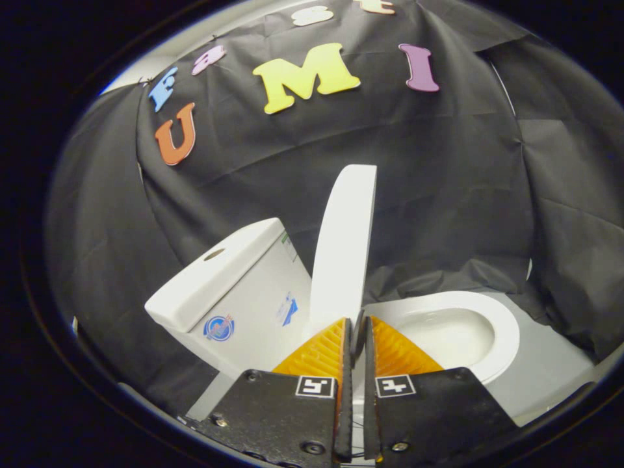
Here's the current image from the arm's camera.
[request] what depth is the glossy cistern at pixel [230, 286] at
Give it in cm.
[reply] around 30.0 cm
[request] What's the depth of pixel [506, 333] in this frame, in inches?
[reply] around 9.0 in
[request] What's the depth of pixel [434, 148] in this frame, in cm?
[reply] around 67.7 cm
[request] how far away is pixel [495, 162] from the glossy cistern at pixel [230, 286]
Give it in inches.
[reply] around 38.9 in
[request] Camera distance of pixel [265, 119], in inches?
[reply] around 28.2 in
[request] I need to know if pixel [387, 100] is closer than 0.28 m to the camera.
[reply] no
